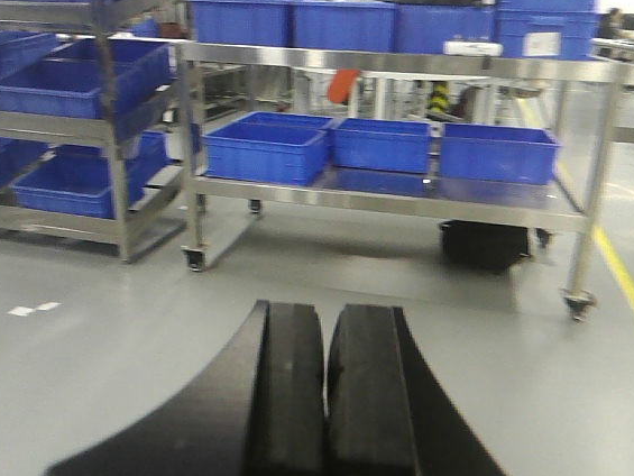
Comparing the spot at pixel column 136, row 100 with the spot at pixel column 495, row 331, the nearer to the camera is the spot at pixel column 495, row 331.
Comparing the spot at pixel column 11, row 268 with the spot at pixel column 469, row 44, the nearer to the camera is the spot at pixel column 469, row 44.
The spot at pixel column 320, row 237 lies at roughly 8.6 feet from the camera.
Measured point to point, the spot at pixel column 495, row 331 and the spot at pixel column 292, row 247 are 3.2 feet apart.
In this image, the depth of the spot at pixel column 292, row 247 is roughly 8.2 feet.
